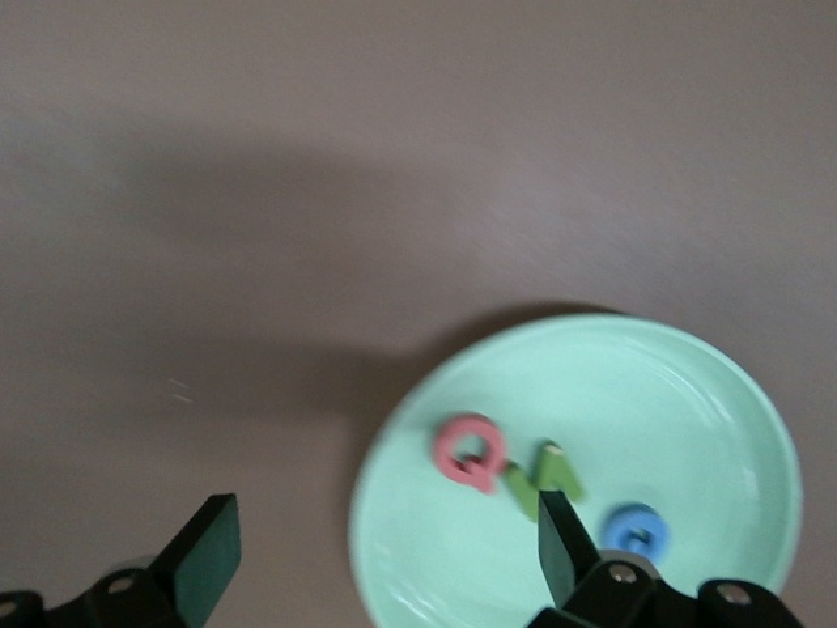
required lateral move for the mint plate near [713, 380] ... right
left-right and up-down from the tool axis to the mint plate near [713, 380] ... 141 mm to the right; 24 mm up
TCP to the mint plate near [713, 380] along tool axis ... 61 mm
